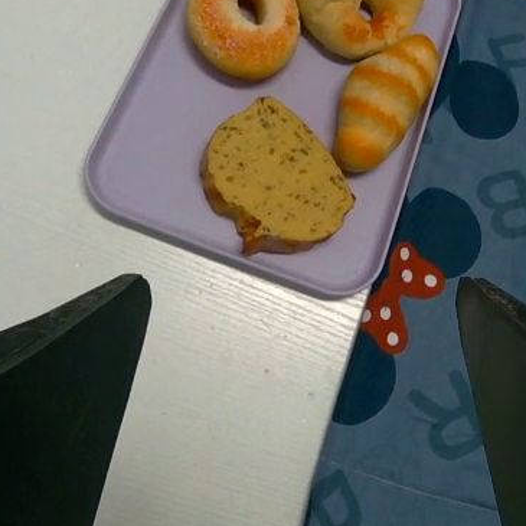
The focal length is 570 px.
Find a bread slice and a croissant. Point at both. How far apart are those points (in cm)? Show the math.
Bread slice: pixel (277, 173), depth ≈ 39.8 cm
Croissant: pixel (385, 103), depth ≈ 41.6 cm
Difference across the image ≈ 9.5 cm
Depth difference = 41.6 − 39.8 = 1.8 cm
Total distance = √(difference across the image² + depth difference²) = √(9.5² + 1.8²) = 9.7 cm
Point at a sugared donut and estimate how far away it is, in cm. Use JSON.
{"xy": [244, 15], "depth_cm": 43.9}
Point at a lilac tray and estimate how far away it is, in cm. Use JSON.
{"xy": [152, 149], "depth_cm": 40.6}
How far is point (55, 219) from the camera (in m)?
0.382
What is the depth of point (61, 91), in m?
0.405
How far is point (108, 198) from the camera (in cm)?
39.1
